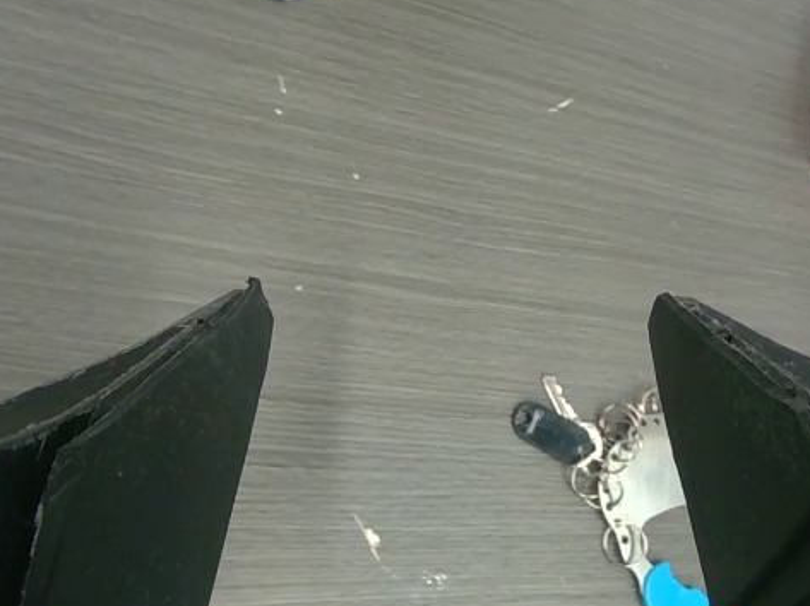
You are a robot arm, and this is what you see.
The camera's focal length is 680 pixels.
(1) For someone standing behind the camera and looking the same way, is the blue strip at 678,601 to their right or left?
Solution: right
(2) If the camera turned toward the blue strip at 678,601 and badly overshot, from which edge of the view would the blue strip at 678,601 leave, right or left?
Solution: left
